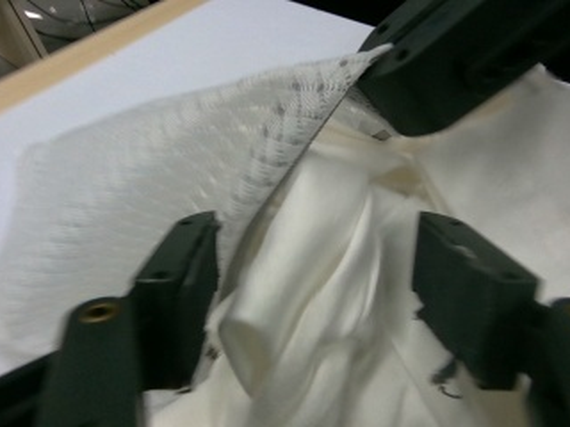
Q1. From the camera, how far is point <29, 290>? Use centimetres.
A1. 22.6 centimetres

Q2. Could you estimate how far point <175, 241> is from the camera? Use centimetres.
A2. 8.7 centimetres

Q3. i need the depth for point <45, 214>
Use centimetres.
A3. 26.0 centimetres

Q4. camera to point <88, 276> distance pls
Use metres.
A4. 0.233 metres

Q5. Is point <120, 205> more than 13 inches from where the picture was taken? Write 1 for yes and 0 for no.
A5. 0

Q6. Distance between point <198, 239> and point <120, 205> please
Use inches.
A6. 7.5 inches

